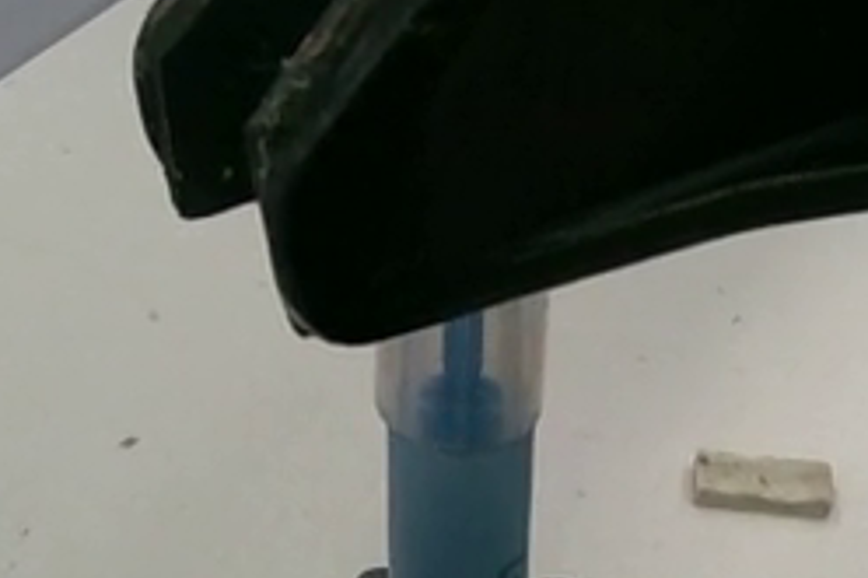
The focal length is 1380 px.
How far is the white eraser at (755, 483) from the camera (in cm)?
53.7
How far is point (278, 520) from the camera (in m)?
0.53
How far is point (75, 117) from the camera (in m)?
0.69
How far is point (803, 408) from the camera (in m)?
0.58
